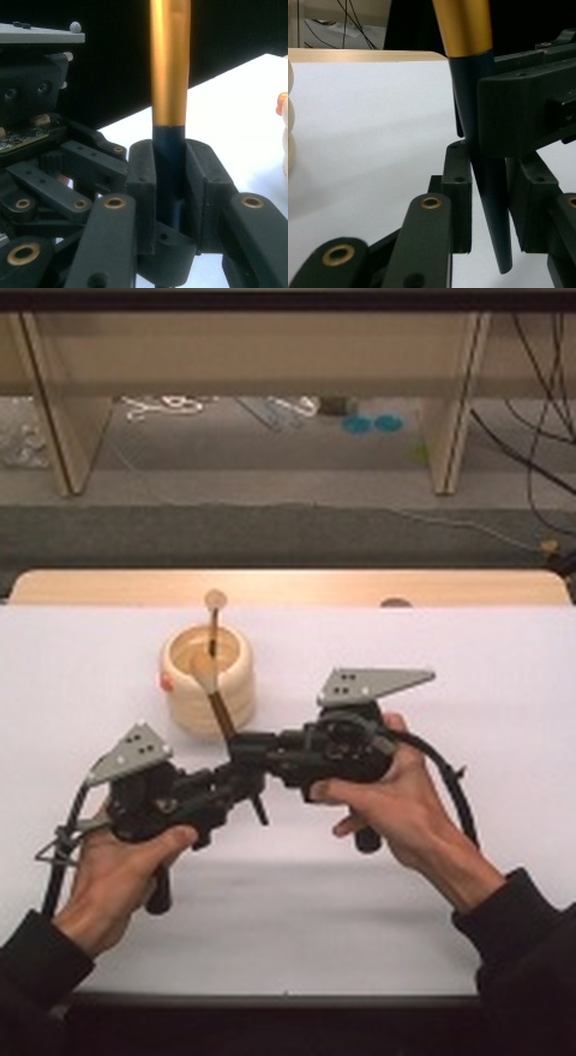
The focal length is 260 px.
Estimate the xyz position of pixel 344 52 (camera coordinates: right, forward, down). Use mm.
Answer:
(-160, 503, -169)

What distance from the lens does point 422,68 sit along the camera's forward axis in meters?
0.498

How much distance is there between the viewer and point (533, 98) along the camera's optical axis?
0.225 ft

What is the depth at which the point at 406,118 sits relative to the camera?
34.8 centimetres

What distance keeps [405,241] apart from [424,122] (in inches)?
11.78

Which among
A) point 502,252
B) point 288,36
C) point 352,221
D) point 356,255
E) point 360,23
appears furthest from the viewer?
point 360,23

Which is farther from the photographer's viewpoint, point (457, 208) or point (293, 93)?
point (293, 93)

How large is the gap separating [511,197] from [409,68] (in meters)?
0.428

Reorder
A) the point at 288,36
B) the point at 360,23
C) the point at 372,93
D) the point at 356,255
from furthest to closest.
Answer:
the point at 360,23 > the point at 288,36 > the point at 372,93 > the point at 356,255

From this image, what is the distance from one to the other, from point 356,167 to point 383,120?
8.9 centimetres

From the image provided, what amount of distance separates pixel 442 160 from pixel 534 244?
0.736 feet

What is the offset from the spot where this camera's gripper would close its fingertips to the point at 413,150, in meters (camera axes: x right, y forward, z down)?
(-0.045, 0.189, 0.000)

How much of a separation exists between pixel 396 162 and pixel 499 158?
0.203m

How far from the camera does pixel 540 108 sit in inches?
2.79

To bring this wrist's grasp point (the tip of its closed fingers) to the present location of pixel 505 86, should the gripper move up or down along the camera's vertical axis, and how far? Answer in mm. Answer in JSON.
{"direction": "up", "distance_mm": 23}

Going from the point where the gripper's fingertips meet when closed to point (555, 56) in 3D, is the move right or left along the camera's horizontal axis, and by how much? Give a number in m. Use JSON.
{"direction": "right", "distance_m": 0.025}

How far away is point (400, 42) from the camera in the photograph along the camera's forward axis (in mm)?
1472

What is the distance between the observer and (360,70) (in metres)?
0.424

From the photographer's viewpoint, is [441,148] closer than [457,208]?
No

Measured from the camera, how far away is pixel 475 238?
0.225 metres

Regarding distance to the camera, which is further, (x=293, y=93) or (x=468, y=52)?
(x=293, y=93)

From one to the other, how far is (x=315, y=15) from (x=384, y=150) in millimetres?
1558

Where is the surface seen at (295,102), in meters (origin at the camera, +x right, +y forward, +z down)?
(-0.151, 0.315, -0.047)

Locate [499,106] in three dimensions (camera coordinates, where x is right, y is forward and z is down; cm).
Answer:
(1.9, 6.9, -1.0)

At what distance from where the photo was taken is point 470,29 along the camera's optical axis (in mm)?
68

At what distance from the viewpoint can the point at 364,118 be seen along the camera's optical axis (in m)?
0.324

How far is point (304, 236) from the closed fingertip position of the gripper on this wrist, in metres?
0.150
